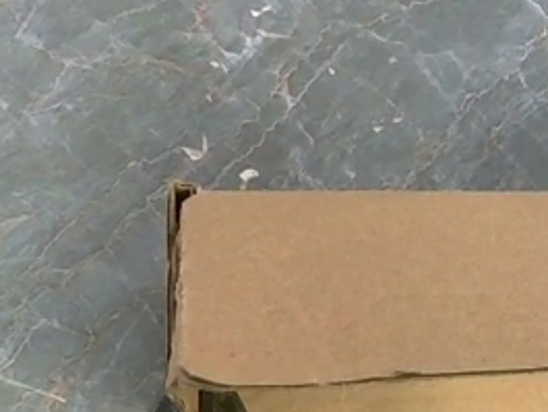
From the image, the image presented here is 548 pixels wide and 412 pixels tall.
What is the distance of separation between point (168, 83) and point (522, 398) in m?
0.249

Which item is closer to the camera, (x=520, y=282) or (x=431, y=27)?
(x=520, y=282)

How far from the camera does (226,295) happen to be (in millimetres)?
145

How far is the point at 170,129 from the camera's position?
0.351 meters

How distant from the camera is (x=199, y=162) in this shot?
35.0cm

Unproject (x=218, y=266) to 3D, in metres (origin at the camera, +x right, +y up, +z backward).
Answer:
(-0.011, -0.011, -0.150)

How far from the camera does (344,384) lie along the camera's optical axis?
0.133m

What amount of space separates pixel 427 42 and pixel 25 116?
186mm

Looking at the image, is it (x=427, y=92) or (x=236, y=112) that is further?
(x=427, y=92)

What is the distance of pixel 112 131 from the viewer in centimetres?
34.4

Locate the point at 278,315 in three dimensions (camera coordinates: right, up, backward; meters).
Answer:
(0.001, -0.019, -0.141)

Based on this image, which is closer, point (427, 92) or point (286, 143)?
point (286, 143)

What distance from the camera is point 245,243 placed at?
0.510 feet

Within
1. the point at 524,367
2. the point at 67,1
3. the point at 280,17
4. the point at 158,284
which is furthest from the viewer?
the point at 280,17

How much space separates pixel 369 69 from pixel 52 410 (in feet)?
0.674

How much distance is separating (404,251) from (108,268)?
0.646 ft

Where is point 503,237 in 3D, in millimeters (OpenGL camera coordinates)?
(44, -6, -161)

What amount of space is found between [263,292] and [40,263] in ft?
0.656

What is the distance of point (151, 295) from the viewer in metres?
0.330

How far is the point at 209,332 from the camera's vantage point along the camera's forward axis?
0.138 metres

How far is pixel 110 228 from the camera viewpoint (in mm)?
333

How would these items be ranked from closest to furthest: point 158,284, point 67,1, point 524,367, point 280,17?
point 524,367 → point 158,284 → point 67,1 → point 280,17
